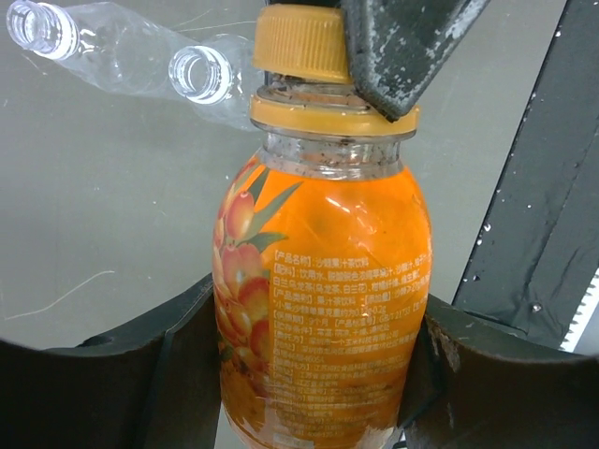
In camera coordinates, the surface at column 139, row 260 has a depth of forty-nine centimetres.
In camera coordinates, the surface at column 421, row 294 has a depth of nine centimetres.
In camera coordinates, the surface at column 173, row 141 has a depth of forty-four centimetres.
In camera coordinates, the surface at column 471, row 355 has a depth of six centimetres.
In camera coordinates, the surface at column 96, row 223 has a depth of forty-nine centimetres.
